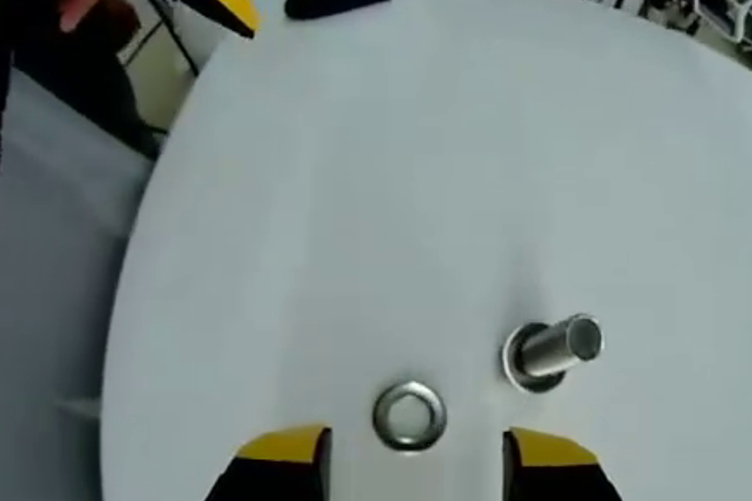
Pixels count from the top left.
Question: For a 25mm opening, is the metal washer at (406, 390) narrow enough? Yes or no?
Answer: no

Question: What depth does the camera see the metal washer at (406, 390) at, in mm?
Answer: approx. 172mm

